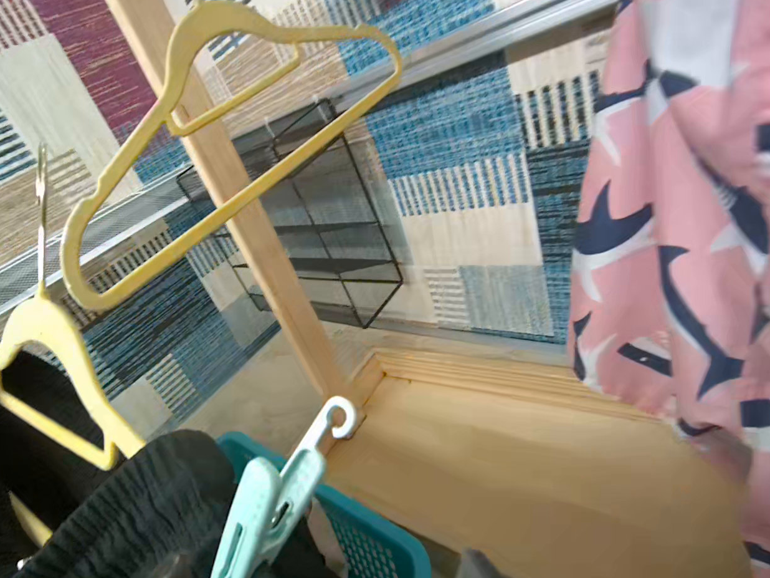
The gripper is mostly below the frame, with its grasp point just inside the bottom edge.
[request] What is the Euclidean distance from the gripper fingertips to the teal basket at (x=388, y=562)?
[reply] About 0.316 meters.
